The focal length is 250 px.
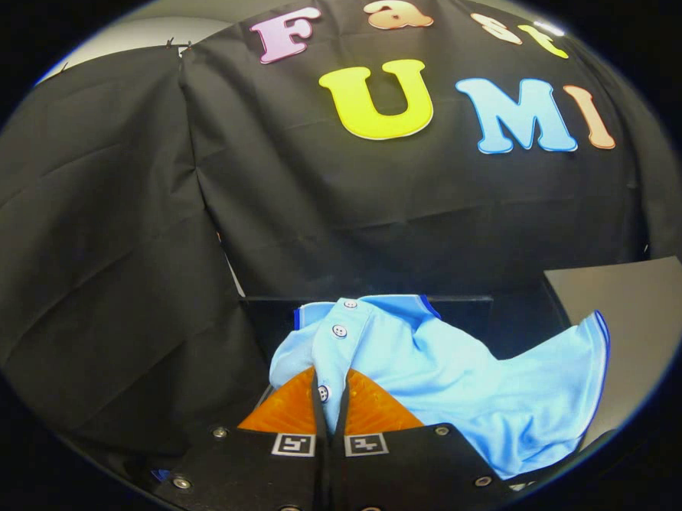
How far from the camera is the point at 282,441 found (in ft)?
0.194

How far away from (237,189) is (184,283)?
375 millimetres

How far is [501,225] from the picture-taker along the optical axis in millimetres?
687

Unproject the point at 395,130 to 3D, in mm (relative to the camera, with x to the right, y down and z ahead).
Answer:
(162, -425, 644)

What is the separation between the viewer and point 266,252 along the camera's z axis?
2.651ft

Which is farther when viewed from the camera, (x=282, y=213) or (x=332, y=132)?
(x=282, y=213)

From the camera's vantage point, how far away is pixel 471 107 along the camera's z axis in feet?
1.812

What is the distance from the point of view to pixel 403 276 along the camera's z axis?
0.838 meters

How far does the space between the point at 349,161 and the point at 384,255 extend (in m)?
0.358

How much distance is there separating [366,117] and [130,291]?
0.901 meters

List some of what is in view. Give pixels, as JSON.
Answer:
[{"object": "light blue shirt", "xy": [452, 384]}, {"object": "grey flat panel", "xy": [628, 307]}]

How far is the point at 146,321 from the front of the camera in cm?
55.1

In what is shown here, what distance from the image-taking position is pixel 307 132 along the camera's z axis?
66.9cm

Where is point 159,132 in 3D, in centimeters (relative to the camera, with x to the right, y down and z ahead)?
(-58.0, -46.5, 55.2)

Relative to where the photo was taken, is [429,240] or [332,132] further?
[429,240]

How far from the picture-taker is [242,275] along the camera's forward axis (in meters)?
0.829

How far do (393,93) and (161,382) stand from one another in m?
1.262
